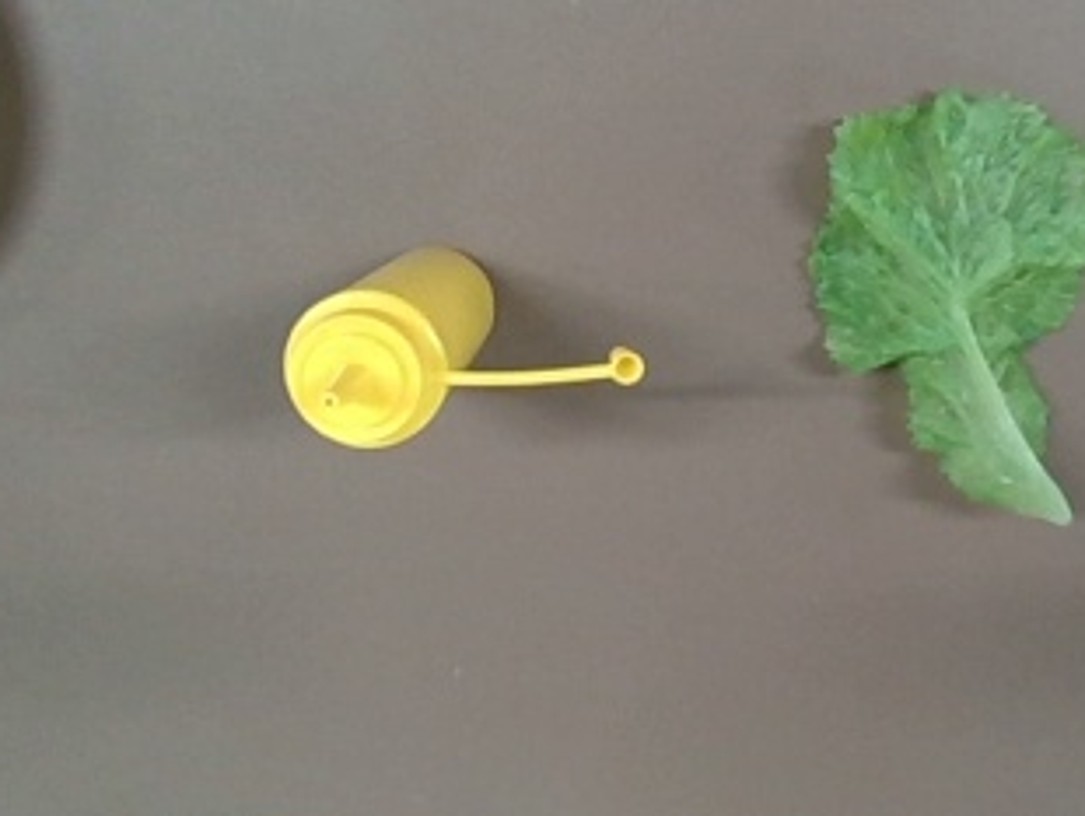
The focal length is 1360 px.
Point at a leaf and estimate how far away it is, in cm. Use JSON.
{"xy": [960, 232], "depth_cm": 52.0}
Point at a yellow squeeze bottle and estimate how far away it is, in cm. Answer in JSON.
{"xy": [376, 355], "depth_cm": 38.7}
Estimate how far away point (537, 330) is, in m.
0.54
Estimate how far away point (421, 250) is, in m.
0.52
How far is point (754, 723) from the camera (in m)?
0.58
